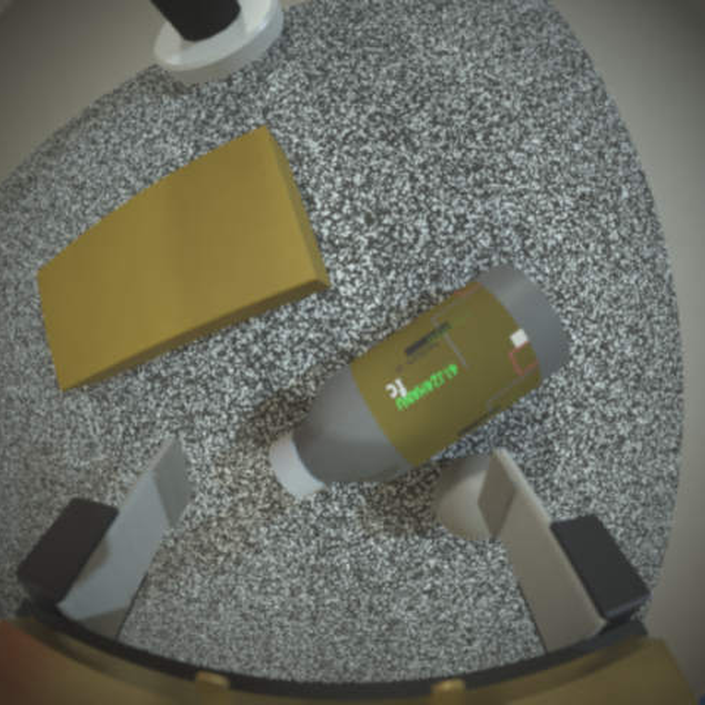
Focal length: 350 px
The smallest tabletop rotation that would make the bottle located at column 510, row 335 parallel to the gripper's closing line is 36 degrees.
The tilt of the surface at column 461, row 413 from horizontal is 23 degrees.
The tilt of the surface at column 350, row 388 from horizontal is 48 degrees.
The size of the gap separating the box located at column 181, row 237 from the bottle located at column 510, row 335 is 34 mm.
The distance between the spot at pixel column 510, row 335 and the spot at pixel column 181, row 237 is 140 mm.
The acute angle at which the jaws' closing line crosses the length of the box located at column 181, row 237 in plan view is 21 degrees.
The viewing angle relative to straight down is 8 degrees.
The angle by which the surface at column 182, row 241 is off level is 0 degrees.
